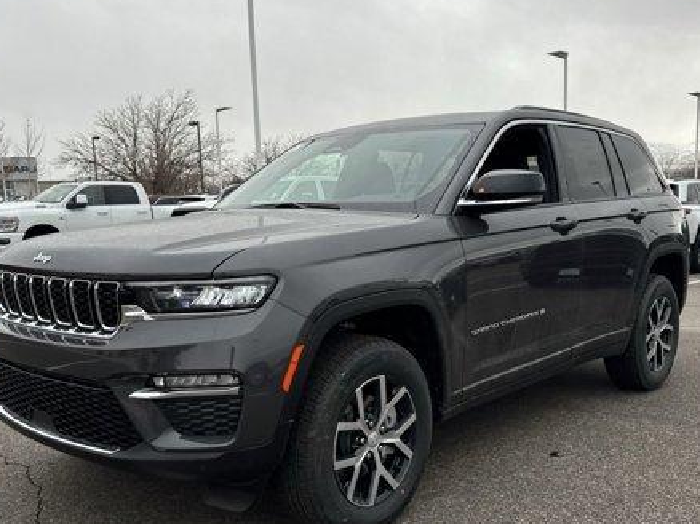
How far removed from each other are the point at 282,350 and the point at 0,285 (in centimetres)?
146

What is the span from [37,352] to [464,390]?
1884mm

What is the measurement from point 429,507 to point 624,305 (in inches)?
87.0

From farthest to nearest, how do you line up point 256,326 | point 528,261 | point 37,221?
point 37,221 → point 528,261 → point 256,326

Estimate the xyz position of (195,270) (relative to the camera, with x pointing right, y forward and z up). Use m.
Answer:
(-0.54, 2.73, -0.03)

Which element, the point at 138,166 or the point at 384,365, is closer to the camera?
the point at 384,365

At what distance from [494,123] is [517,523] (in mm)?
1990

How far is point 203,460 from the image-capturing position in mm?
2686

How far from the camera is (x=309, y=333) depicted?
2.84 m

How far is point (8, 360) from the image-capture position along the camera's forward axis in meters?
3.20

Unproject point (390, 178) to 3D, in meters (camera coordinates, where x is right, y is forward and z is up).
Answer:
(0.20, 3.98, 0.42)

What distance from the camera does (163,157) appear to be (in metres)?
46.0

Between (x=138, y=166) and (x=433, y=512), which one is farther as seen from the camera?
(x=138, y=166)

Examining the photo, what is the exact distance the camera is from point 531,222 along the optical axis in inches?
163

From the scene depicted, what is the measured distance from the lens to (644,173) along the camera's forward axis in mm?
5683

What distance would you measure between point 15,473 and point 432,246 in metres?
2.44

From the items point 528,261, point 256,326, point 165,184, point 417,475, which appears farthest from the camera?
point 165,184

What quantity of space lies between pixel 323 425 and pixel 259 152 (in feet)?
66.6

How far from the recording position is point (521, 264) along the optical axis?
399cm

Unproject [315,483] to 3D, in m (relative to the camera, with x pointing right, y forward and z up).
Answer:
(-0.13, 2.91, -0.83)

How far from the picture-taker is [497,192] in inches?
140

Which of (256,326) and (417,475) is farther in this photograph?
(417,475)

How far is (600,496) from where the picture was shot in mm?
3637
